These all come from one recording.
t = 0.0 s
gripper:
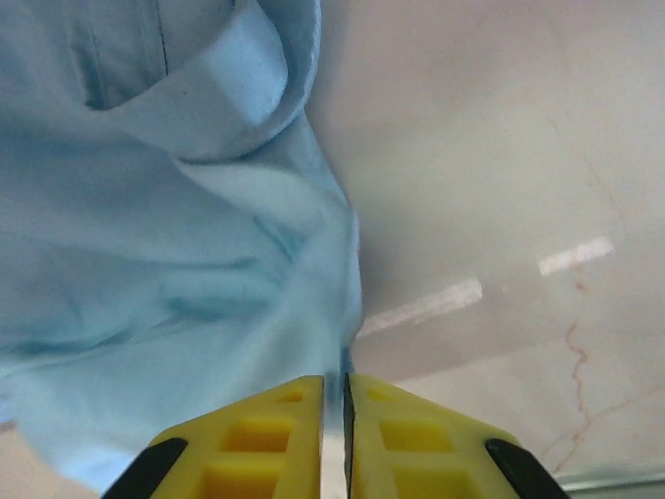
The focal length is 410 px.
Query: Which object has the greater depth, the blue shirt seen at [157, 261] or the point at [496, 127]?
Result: blue shirt seen at [157, 261]
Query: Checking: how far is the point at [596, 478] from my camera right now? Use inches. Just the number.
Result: 9.0
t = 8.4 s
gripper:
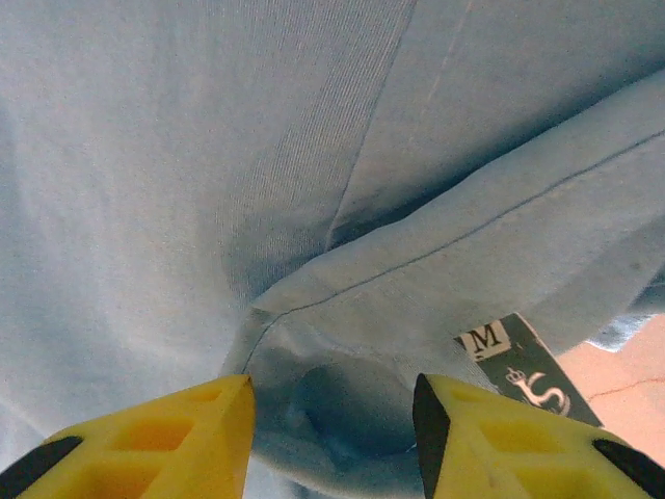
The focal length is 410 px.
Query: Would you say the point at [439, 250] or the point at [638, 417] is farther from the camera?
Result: point at [638, 417]
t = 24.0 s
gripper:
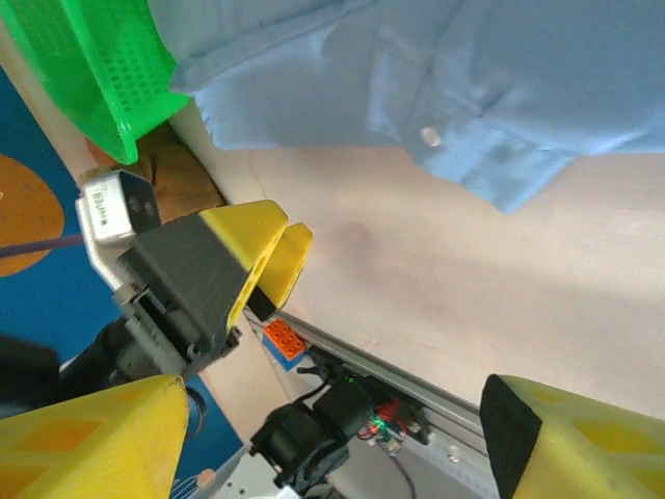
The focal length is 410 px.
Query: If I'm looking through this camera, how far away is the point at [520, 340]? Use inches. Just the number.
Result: 11.1
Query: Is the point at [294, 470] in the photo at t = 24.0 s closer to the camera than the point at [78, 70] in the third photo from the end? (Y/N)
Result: N
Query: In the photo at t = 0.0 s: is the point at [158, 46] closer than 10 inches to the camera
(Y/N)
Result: Y
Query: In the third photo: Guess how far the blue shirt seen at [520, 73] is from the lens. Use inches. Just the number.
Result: 6.6
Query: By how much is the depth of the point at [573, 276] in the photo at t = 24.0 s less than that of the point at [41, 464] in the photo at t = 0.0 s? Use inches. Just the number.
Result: 6.8
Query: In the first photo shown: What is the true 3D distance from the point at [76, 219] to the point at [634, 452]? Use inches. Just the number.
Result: 13.4
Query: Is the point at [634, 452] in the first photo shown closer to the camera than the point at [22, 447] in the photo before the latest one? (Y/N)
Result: N
